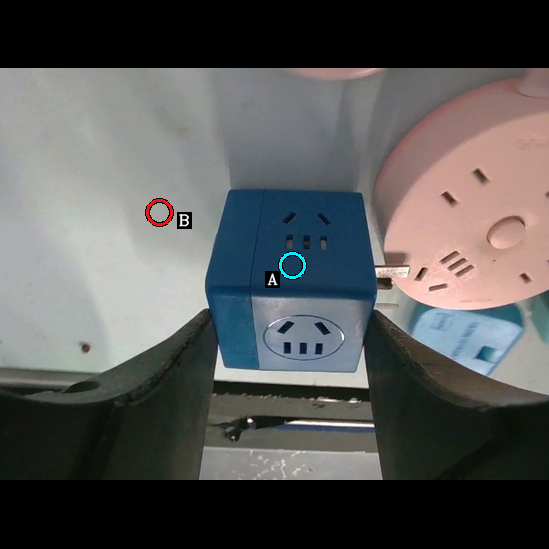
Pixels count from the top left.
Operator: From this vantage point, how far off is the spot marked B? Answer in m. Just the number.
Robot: 0.178
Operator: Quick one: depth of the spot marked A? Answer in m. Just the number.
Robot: 0.129
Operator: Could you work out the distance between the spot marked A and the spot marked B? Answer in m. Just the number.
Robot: 0.082
